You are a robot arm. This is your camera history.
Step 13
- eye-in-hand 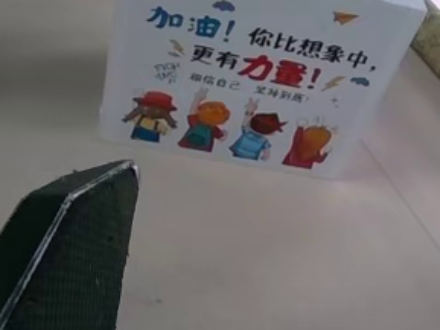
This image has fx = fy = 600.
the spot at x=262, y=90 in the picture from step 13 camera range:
0.378 metres
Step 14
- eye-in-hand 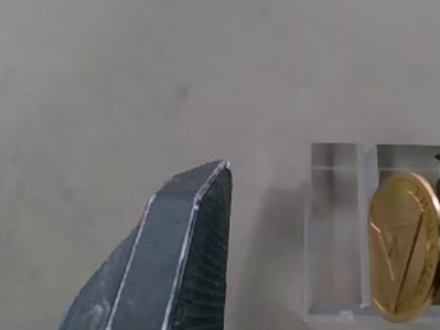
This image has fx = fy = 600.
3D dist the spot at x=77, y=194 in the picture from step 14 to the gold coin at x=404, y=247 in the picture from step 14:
0.069 metres
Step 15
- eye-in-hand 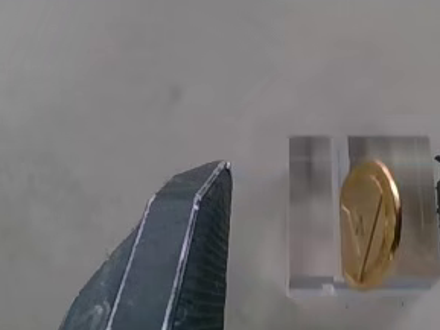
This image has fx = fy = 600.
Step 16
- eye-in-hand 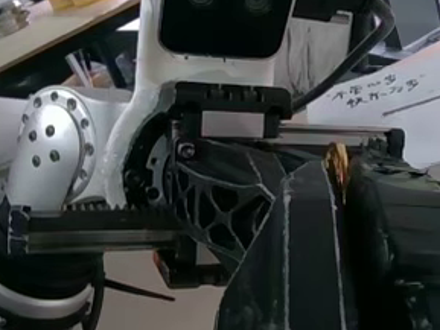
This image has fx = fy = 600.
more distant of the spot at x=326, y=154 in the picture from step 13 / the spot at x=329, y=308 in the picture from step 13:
The spot at x=326, y=154 in the picture from step 13
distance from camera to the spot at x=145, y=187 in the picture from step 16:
0.199 metres
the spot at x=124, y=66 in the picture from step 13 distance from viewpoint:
0.369 metres
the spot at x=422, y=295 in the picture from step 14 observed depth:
0.091 metres
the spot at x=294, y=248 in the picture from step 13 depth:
0.367 metres
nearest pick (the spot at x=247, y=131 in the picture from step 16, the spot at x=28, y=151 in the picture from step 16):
The spot at x=247, y=131 in the picture from step 16
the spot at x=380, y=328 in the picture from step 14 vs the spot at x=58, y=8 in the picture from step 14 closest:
The spot at x=380, y=328 in the picture from step 14
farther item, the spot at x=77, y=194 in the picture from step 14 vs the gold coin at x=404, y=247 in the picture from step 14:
The spot at x=77, y=194 in the picture from step 14
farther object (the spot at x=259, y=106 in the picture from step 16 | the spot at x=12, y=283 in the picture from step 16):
The spot at x=12, y=283 in the picture from step 16
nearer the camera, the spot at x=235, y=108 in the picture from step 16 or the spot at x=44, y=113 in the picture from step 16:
The spot at x=235, y=108 in the picture from step 16
